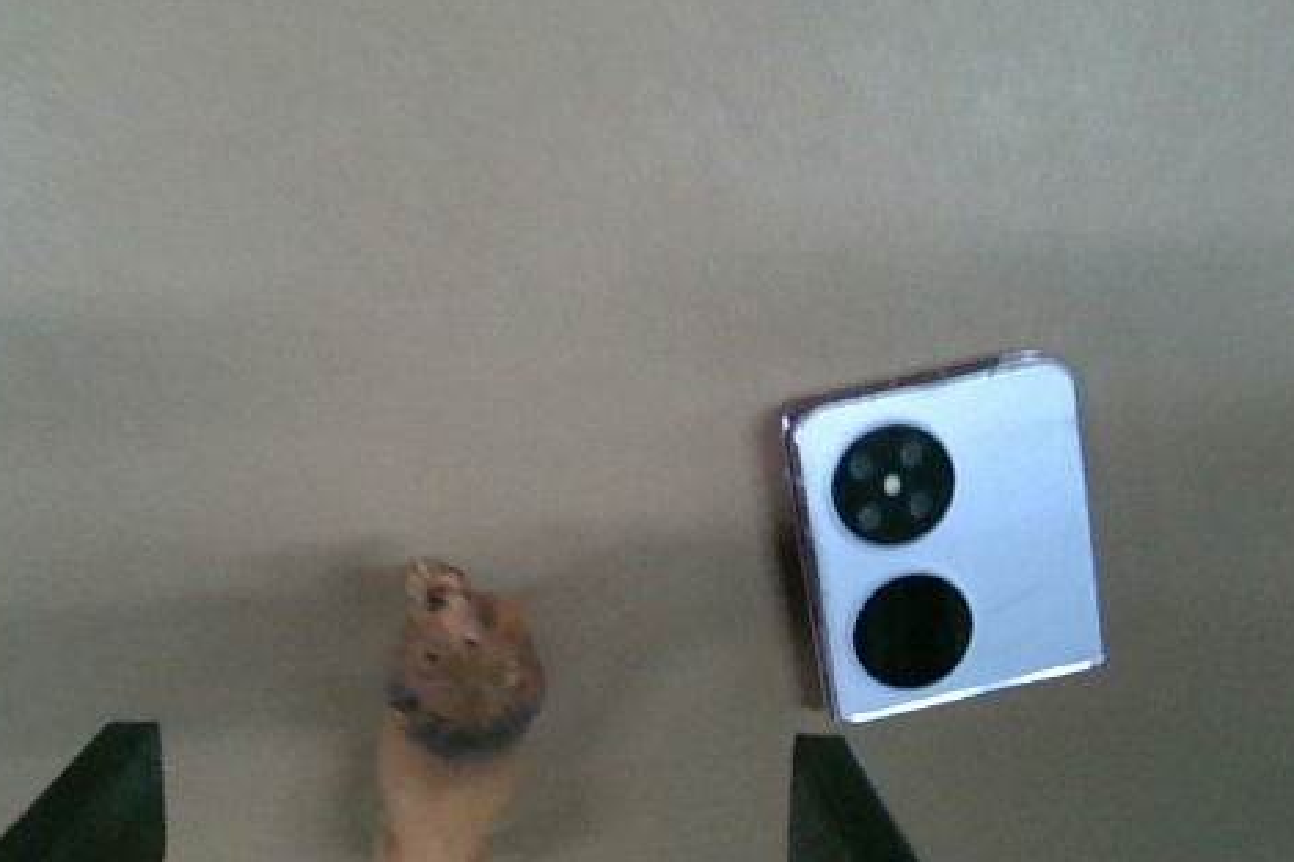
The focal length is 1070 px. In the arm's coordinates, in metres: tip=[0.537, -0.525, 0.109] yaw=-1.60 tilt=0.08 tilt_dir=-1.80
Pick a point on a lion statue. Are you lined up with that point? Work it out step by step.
Lion statue: pixel (450, 780)
Spot straight below the gripper: (474, 684)
Error right in the picture ≈ -0.006 m
Error up in the picture ≈ -0.025 m
Picture right, in the arm's axes = (cos(yaw), sin(yaw)) = (cos(-1.60), sin(-1.60)) = (-0.029, -1.000)
Picture up, in the arm's axes = (-sin(yaw), cos(yaw)) = (1.000, -0.029)
Move = error right · picture right + error up · picture up = -0.006 · (-0.029, -1.000) + (-0.025) · (1.000, -0.029) = (-0.025, 0.007) m
New position = tip + move = (0.537, -0.525) + (-0.025, 0.007) = (0.512, -0.518) m
Distance to move = √((-0.025)² + 0.007²) = 0.026 m
Lined up (within 0.02 m)? 0.026 ≥ 0.02, so no
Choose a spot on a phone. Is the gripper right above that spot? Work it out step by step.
Phone: pixel (948, 535)
Spot straight below the gripper: (474, 684)
Error right in the picture ≈ 0.119 m
Error up in the picture ≈ 0.013 m
Picture right, in the arm's axes = (cos(yaw), sin(yaw)) = (cos(-1.60), sin(-1.60)) = (-0.029, -1.000)
Picture up, in the arm's axes = (-sin(yaw), cos(yaw)) = (1.000, -0.029)
Move = error right · picture right + error up · picture up = 0.119 · (-0.029, -1.000) + 0.013 · (1.000, -0.029) = (0.010, -0.119) m
New position = tip + move = (0.537, -0.525) + (0.010, -0.119) = (0.547, -0.644) m
Distance to move = √(0.010² + (-0.119)²) = 0.119 m
Lined up (within 0.02 m)? 0.119 ≥ 0.02, so no
